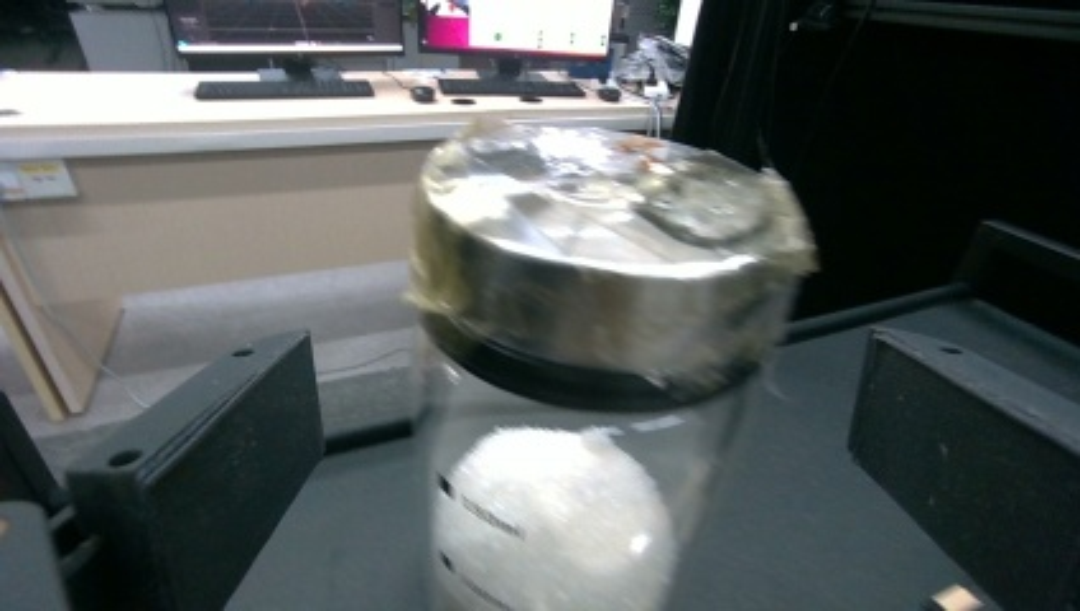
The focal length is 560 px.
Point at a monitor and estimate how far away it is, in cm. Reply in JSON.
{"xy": [510, 31], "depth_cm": 176.6}
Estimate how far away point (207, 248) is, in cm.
139.0
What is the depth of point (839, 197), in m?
1.182
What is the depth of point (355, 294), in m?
2.079
